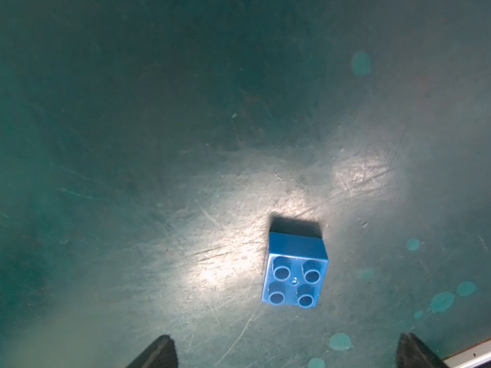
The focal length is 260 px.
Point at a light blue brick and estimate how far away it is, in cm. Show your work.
Pixel: (297, 254)
Edges: (266, 267), (324, 274)
Size in pixels = √((324 - 266)² + (274 - 267)²) = 58 px
Physical size ≈ 3.1 cm
Distance = focal length × physical size / size in pixels = 260 × 3.1 / 58 = 13.9 cm
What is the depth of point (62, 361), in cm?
19.0
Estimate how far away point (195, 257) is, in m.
0.161
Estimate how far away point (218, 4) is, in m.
0.112
